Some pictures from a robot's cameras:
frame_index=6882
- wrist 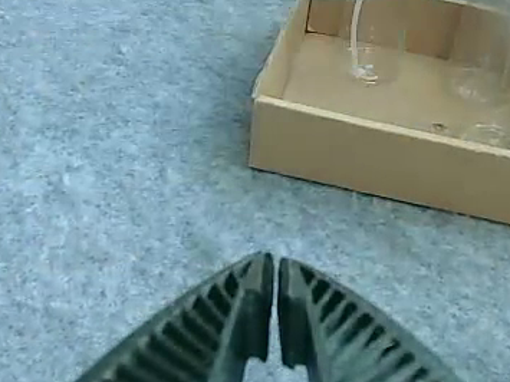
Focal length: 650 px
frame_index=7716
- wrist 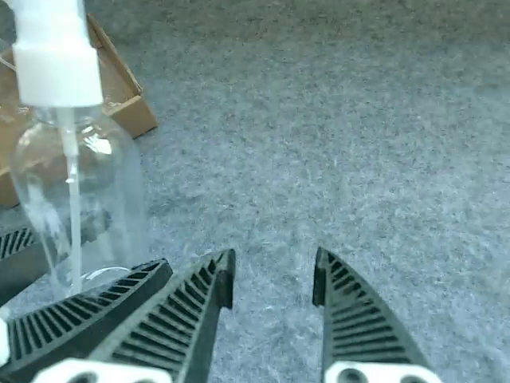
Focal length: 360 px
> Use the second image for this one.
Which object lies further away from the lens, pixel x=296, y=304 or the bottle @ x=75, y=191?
Pixel x=296, y=304.
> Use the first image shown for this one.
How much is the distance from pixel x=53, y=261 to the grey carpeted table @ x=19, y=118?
Around 9.5 cm.
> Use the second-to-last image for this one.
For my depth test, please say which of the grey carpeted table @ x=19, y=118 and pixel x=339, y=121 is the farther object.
The grey carpeted table @ x=19, y=118.
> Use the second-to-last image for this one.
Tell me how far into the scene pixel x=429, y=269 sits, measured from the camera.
Around 27.4 cm.
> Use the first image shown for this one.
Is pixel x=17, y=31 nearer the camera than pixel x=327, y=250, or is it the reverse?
Pixel x=327, y=250.
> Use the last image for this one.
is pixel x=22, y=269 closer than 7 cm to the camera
Nope.
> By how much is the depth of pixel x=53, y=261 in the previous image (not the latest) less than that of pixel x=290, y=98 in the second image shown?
8.3 cm.
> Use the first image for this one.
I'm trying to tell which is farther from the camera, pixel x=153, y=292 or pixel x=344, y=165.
Pixel x=344, y=165.
